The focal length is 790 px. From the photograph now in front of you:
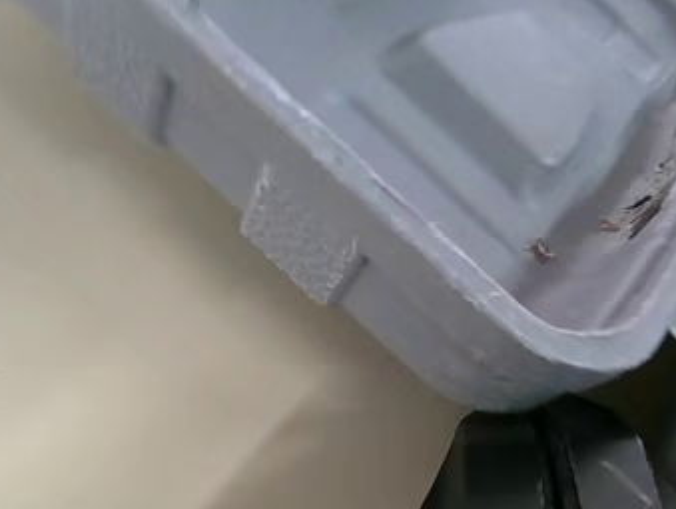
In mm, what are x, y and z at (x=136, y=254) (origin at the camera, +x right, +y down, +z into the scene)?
(-24, 0, 101)

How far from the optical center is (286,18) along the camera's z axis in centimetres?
10.7

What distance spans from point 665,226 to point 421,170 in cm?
3.2

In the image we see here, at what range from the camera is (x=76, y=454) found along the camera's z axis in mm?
87

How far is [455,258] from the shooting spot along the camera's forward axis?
0.220 ft

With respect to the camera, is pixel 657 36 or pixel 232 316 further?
pixel 657 36

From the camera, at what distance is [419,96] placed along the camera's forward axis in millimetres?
109

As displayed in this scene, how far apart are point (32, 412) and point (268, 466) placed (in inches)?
1.01

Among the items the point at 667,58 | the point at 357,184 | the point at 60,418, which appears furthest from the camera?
the point at 667,58

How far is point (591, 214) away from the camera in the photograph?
10.8 centimetres

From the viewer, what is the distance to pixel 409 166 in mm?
104

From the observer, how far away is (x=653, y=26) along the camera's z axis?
15.0 cm

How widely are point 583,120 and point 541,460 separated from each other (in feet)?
0.227

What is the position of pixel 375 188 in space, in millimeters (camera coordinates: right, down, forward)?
(3, -5, 68)

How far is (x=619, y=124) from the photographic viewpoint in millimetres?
126

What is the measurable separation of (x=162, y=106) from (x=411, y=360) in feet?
0.109

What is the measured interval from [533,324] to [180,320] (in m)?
0.047

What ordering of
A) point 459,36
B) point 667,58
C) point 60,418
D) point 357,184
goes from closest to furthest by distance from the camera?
point 357,184 → point 60,418 → point 459,36 → point 667,58

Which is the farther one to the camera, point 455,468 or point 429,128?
point 429,128

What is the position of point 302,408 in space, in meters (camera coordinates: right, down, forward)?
(-0.004, 0.019, 0.095)

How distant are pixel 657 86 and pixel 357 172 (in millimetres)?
92

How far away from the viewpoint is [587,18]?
0.144 meters
